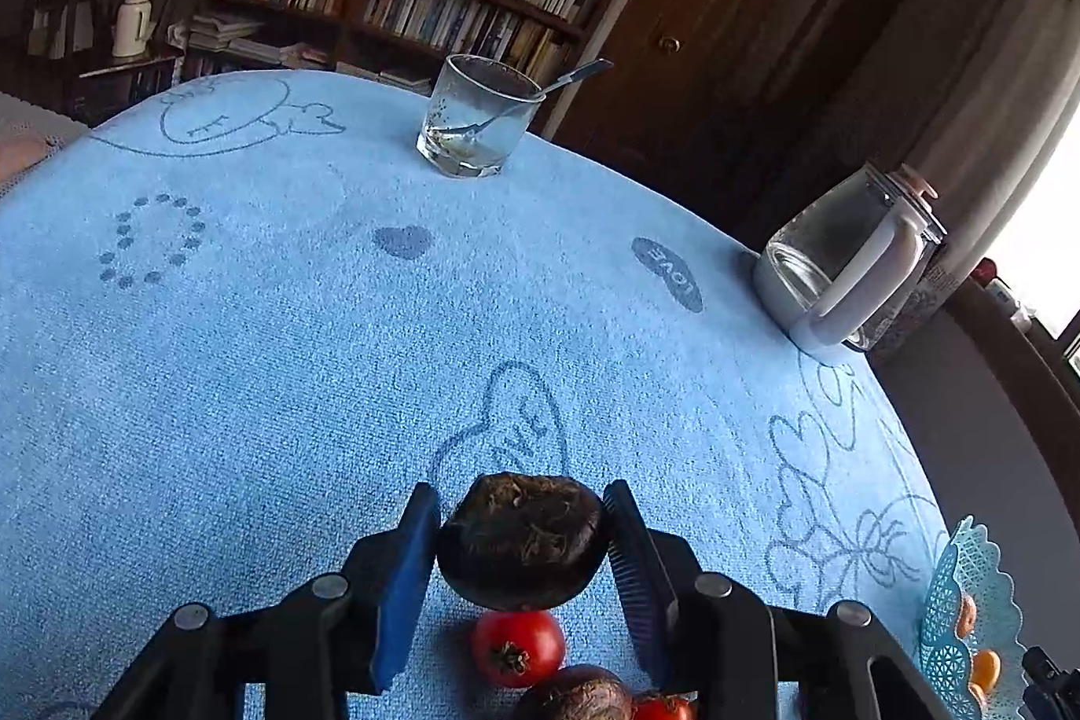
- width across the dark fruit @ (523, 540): 38 millimeters.
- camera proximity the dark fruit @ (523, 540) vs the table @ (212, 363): The dark fruit.
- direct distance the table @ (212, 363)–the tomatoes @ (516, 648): 141 millimeters.
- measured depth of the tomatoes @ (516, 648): 120 millimeters.
